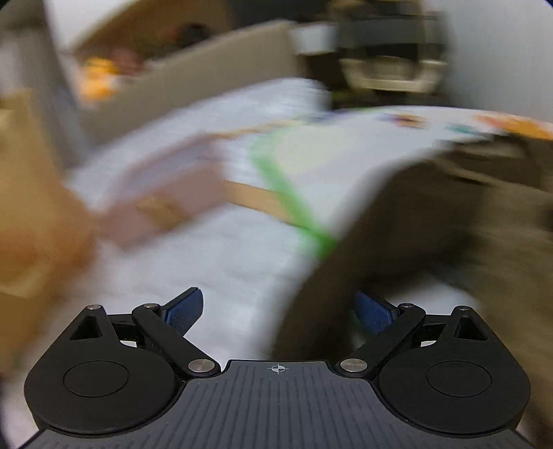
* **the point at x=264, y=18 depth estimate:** 1.221 metres
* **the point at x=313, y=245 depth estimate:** 0.244 metres
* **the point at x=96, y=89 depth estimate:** 1.282 metres
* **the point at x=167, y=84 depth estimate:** 1.188 metres
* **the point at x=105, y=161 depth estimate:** 0.966 metres
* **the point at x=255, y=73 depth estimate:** 1.155 metres
